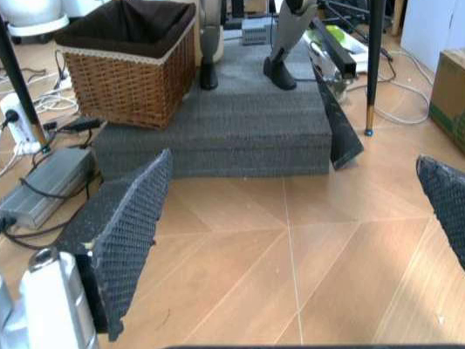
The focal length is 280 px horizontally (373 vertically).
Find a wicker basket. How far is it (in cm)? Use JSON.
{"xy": [131, 58], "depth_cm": 81.8}
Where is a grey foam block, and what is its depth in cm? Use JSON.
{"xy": [223, 125], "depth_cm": 92.9}
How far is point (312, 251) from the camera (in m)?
0.708
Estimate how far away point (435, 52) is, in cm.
144.2
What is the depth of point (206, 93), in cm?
109.6
